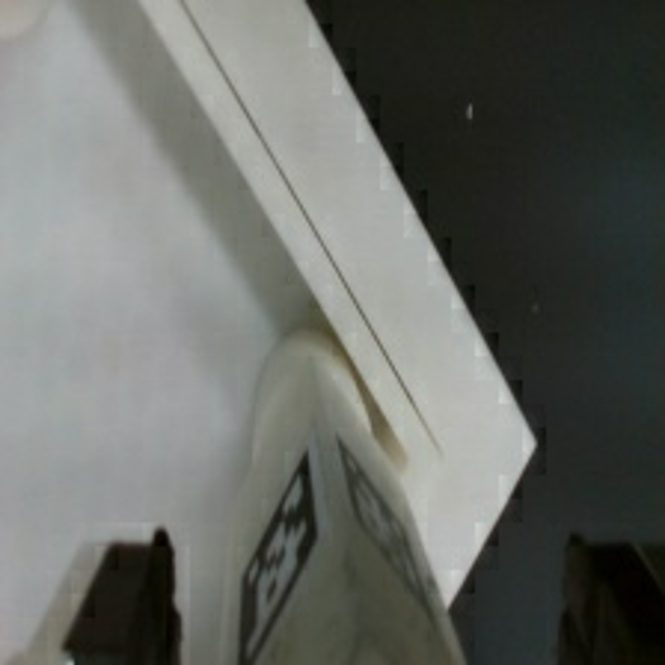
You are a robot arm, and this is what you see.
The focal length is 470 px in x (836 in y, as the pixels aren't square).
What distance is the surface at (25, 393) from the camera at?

around 12.4 centimetres

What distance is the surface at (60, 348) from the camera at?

around 12.4 centimetres

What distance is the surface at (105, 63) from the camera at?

around 11.4 centimetres

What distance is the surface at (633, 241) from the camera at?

around 16.2 centimetres

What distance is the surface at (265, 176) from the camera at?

around 12.6 centimetres

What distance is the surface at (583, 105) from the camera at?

around 15.3 centimetres

